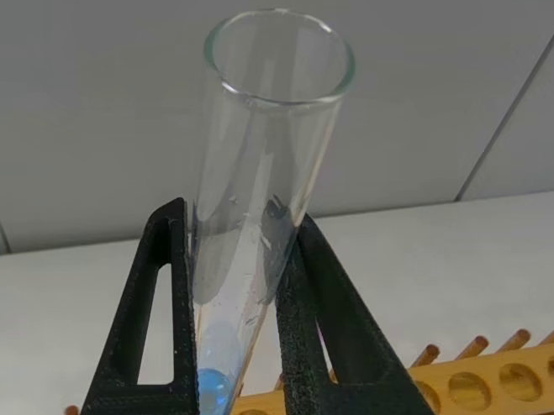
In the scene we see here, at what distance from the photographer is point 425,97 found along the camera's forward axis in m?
0.42

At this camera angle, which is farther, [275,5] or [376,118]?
[376,118]

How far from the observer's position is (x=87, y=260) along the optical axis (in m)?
0.43

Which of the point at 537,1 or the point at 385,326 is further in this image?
the point at 385,326

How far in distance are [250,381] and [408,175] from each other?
8.73 inches

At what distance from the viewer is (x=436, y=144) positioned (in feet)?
1.51

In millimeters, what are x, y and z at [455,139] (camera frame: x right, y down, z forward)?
(138, -53, 463)

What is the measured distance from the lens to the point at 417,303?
17.57 inches

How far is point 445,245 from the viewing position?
49.4cm

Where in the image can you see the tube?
(267, 129)

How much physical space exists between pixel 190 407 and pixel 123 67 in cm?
29.1

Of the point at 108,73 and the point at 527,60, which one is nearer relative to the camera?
the point at 108,73

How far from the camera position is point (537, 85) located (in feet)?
1.45

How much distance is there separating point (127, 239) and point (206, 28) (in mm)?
198

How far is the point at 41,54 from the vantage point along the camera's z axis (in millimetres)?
307

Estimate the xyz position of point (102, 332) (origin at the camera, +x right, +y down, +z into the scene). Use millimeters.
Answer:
(-129, 93, 384)

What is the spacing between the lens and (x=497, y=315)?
45.0cm

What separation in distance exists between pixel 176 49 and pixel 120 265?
0.607 feet

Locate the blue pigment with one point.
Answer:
(211, 394)
